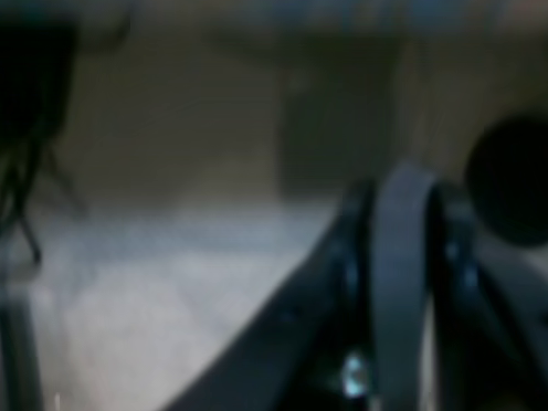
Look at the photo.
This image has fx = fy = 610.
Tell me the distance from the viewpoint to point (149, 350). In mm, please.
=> 885
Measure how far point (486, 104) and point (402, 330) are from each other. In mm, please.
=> 839
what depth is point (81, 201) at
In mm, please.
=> 859
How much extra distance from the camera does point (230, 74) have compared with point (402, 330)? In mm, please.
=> 768
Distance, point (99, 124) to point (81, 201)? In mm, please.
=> 102
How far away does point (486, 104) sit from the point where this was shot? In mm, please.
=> 857
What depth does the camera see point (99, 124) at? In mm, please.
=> 851
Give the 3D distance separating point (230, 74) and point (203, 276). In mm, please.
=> 277
